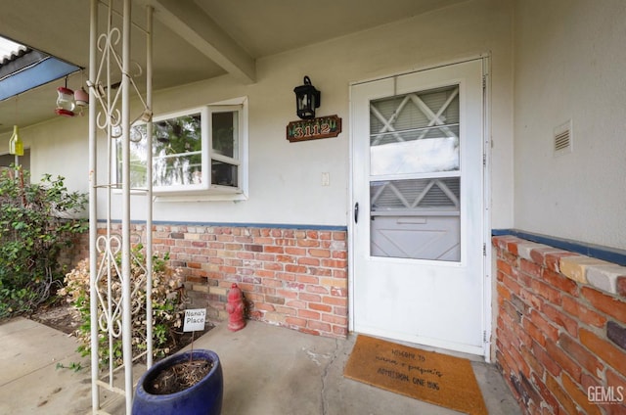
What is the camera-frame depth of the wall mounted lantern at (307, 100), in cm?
204.1
